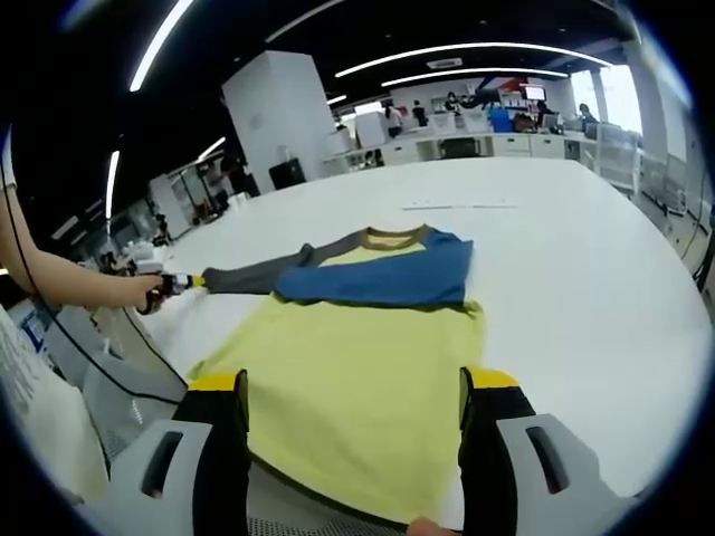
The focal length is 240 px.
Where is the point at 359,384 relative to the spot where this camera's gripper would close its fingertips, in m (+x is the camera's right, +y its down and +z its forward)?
(-0.005, 0.061, 0.090)

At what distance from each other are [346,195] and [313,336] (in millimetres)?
637

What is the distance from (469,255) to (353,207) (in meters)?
0.442

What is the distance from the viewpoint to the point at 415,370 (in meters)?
0.214

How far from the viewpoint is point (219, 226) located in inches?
47.09

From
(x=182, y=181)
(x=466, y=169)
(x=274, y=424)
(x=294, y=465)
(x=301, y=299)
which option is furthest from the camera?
(x=182, y=181)

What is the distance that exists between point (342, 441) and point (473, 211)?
19.39 inches

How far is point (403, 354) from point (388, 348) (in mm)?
20

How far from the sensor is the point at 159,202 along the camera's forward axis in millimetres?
4841

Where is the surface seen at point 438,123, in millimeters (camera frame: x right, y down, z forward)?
(845, -1443, 1918)

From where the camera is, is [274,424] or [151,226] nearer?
[274,424]

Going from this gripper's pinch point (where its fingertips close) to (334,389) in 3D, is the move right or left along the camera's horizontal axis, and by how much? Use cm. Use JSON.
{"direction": "left", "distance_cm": 3.0}

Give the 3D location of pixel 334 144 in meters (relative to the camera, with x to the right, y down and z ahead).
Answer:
(-0.221, -1.473, 2.532)

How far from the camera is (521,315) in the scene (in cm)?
22.3

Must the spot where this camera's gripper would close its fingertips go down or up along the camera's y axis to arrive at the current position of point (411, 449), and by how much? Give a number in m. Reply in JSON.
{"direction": "down", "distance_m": 0.092}

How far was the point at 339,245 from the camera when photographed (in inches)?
19.30

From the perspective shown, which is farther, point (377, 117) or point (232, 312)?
point (377, 117)

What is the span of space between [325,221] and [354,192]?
247mm

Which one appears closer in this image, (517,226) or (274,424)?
(274,424)

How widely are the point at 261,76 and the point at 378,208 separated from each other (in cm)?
307.1

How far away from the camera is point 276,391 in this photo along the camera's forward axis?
0.230 meters

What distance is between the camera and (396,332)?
0.263 meters

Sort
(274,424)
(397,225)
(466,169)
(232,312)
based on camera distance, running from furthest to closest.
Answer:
(466,169), (397,225), (232,312), (274,424)

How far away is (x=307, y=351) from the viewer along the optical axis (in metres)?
0.274

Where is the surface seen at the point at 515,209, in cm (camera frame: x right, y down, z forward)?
(36.1, -13.2, 42.5)

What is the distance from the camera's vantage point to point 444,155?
2.834m

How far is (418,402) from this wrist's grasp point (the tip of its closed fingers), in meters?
0.098
